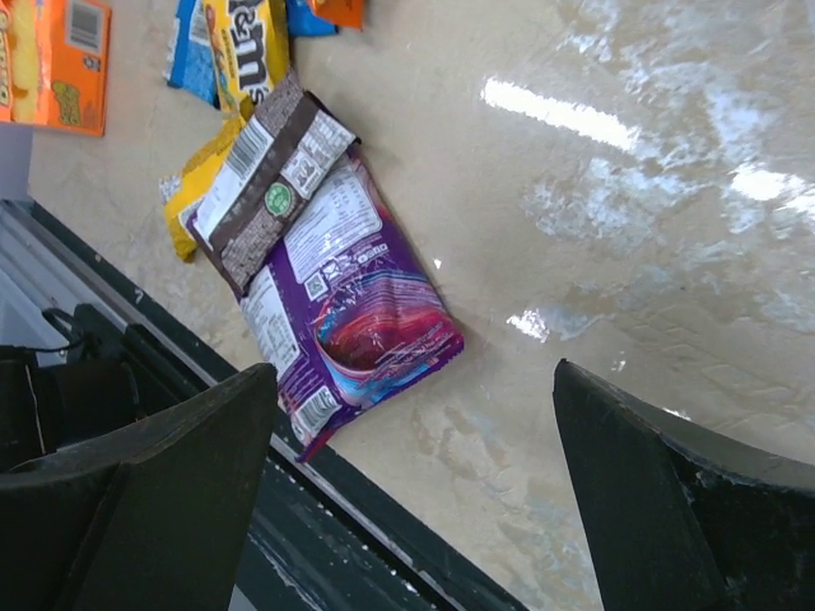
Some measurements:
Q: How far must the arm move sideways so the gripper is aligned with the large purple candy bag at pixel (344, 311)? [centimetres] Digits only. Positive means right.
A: -3.6
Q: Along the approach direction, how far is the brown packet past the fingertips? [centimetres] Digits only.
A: 14.8
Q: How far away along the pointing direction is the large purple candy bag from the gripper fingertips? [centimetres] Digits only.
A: 8.2
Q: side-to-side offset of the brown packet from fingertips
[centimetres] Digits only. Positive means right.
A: -6.8
